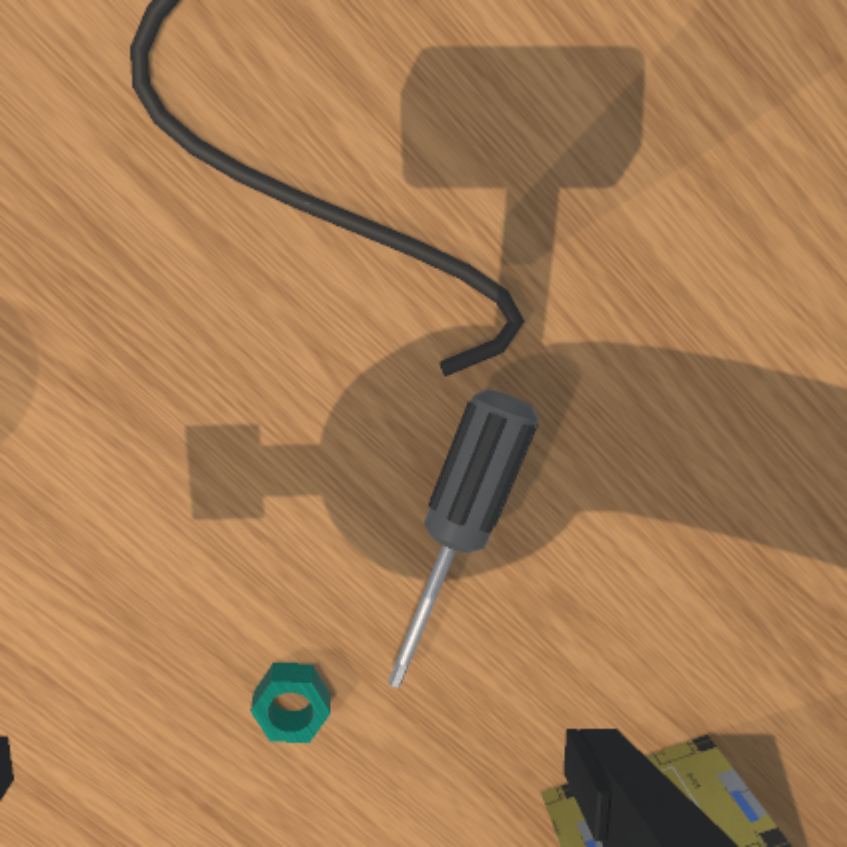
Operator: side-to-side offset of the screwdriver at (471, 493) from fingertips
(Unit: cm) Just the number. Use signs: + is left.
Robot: -5.3
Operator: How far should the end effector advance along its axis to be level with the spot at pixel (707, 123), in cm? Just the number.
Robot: 13.1
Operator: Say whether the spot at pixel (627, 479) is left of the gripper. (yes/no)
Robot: no
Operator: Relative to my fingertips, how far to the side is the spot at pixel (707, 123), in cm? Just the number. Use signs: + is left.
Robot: -12.4
